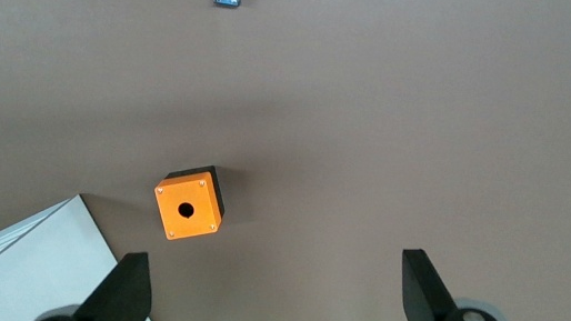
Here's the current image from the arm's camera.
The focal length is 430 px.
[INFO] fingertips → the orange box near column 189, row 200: 44.9 centimetres
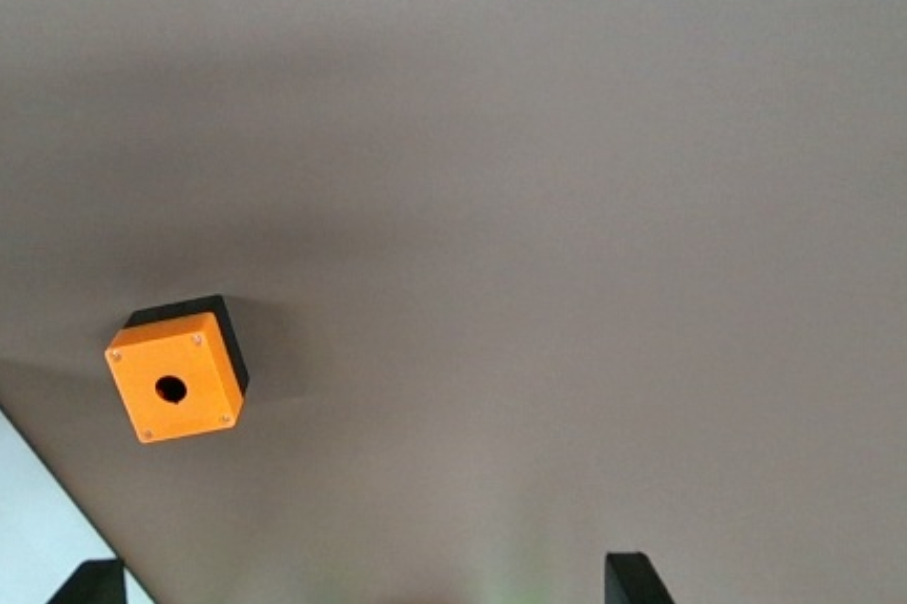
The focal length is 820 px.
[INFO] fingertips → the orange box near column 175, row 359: 42.1 centimetres
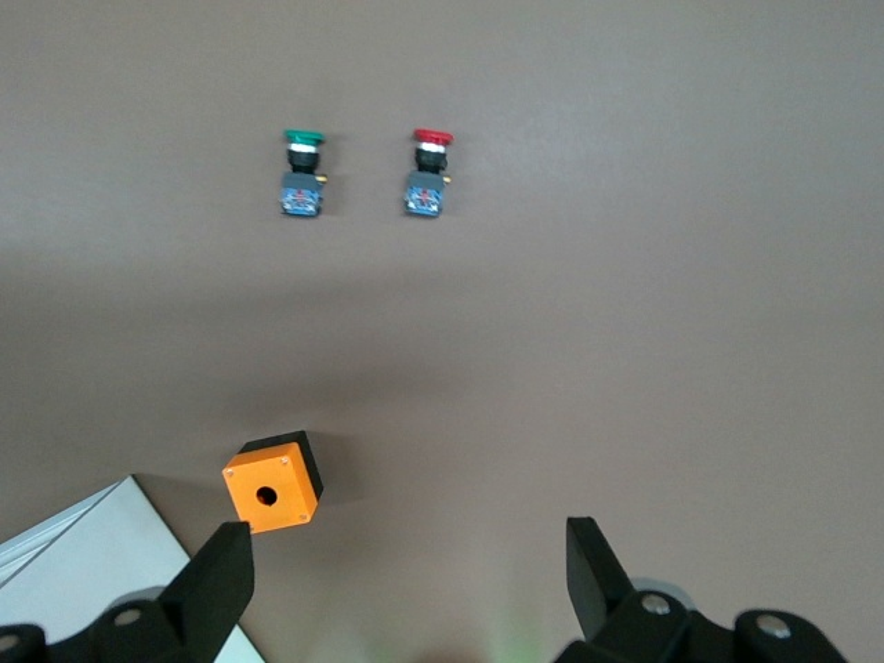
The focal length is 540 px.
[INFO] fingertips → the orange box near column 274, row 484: 41.9 centimetres
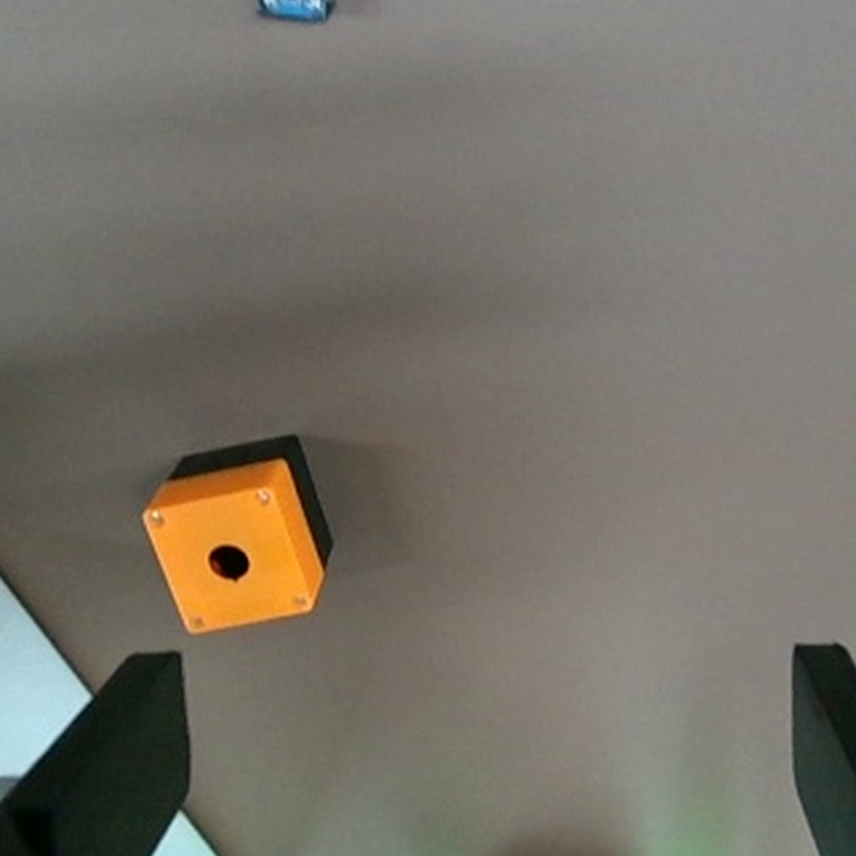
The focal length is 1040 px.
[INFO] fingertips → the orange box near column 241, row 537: 41.4 centimetres
